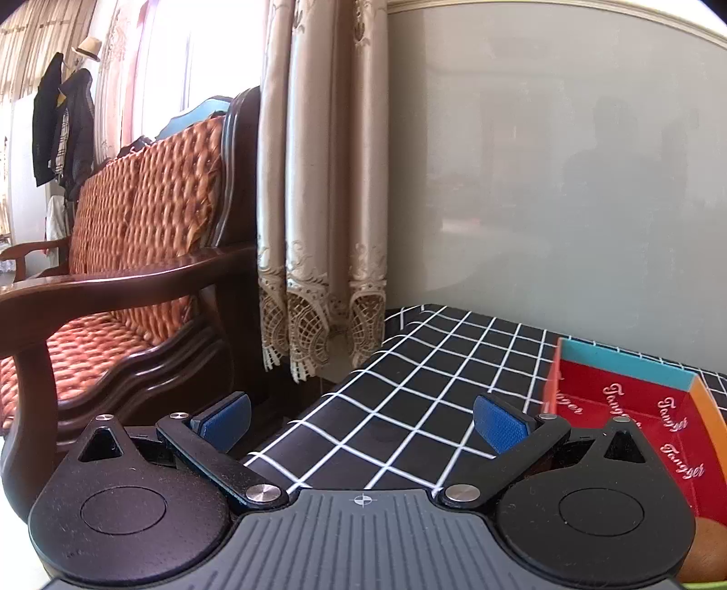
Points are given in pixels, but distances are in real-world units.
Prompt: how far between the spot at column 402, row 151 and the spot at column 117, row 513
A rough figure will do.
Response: 58 centimeters

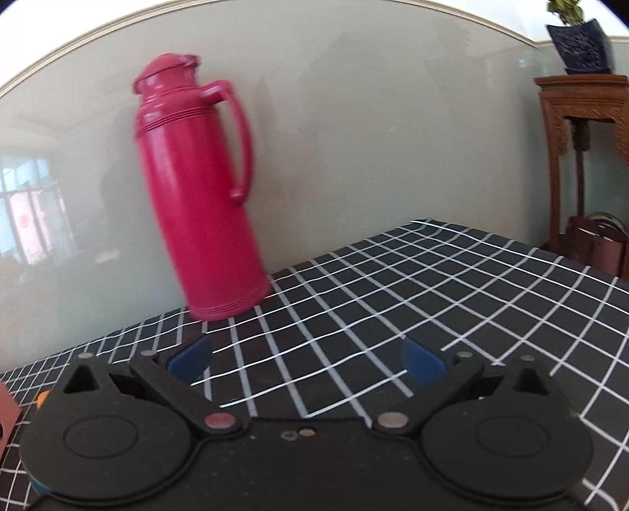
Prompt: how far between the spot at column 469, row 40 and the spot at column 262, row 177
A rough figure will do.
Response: 71 centimeters

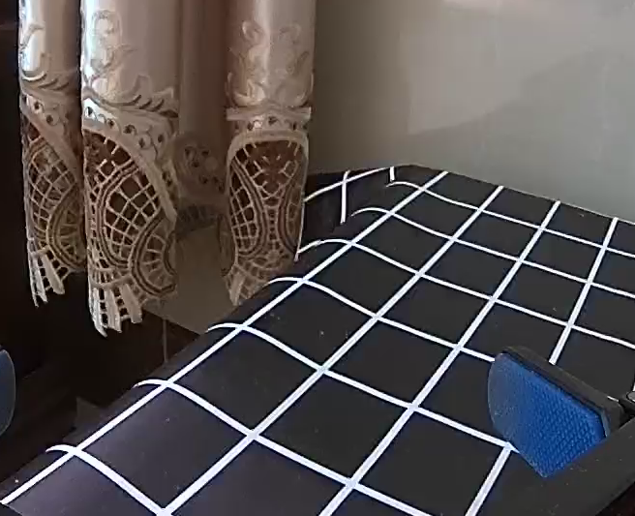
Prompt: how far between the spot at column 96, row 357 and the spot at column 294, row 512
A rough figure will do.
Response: 49 centimeters

